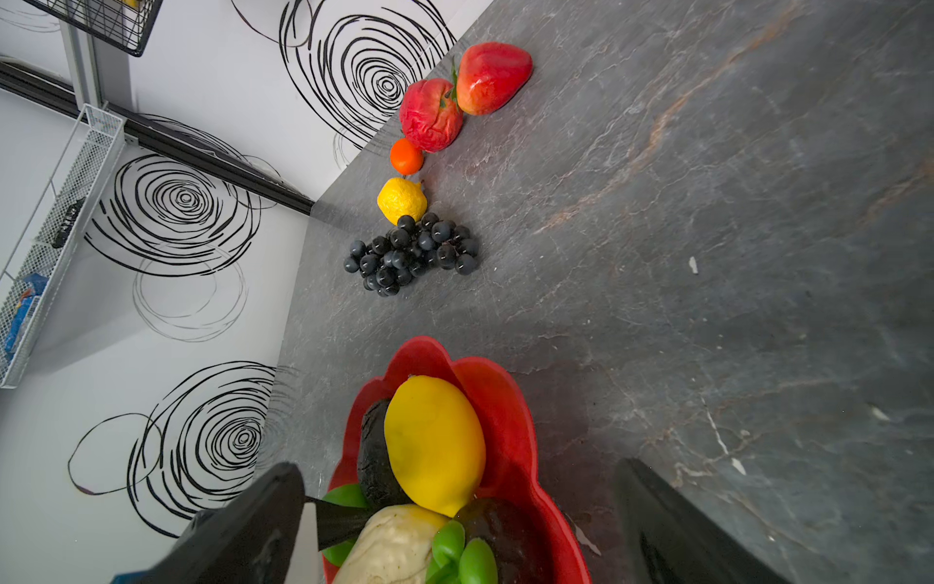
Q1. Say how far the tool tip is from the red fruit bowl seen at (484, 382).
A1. It's 115 millimetres.

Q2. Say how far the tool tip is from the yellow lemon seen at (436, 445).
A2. It's 118 millimetres.

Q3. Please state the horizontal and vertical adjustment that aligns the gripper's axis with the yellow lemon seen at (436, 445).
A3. The sideways and vertical offset from the gripper's axis to the yellow lemon seen at (436, 445) is 15 millimetres left and 85 millimetres down.

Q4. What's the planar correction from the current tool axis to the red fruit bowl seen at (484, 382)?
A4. The gripper should go 16 millimetres right and 54 millimetres down.

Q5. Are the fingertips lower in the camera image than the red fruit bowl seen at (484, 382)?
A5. Yes.

